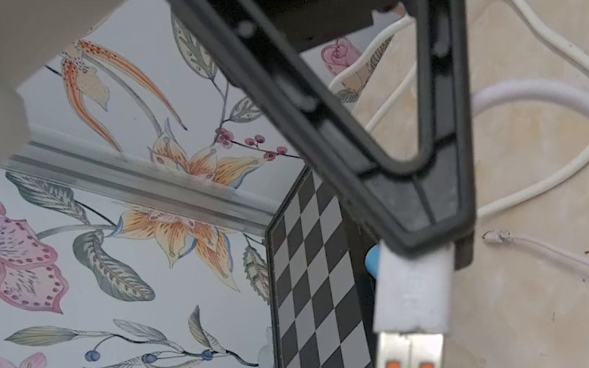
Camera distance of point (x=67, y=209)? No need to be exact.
Roughly 0.66 m.
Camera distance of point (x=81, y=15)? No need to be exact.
Roughly 0.13 m.
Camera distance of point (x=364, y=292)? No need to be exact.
Roughly 0.41 m.
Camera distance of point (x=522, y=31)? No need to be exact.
Roughly 0.36 m.
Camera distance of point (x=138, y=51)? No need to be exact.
Roughly 0.64 m.
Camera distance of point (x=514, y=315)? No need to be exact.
Roughly 0.28 m.
